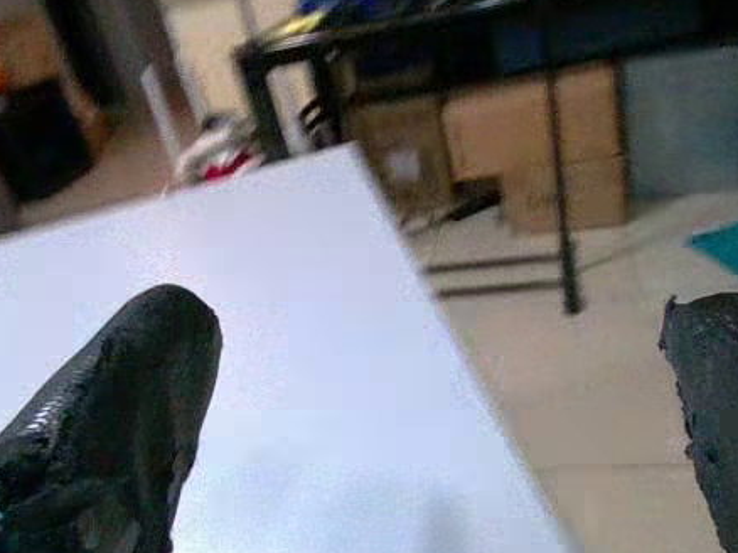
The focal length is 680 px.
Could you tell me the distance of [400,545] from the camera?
260 mm

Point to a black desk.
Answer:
[565,16]

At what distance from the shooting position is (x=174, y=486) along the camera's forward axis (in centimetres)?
8.3

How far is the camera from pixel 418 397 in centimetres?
33.1

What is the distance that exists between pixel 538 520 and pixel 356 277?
0.743 ft

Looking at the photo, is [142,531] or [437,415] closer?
[142,531]

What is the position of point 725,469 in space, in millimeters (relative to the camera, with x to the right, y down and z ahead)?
(45, 24, 85)

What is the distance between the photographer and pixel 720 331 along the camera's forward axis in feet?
0.27

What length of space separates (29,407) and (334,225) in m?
0.46

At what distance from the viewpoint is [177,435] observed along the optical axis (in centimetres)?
8.6

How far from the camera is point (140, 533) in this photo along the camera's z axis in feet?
0.23

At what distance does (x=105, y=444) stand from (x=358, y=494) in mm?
231

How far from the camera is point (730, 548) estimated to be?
0.285 feet

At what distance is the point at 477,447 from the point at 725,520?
8.23 inches

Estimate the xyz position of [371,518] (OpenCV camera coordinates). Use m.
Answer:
(0.001, 0.096, 0.274)

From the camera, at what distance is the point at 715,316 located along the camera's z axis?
0.09 meters
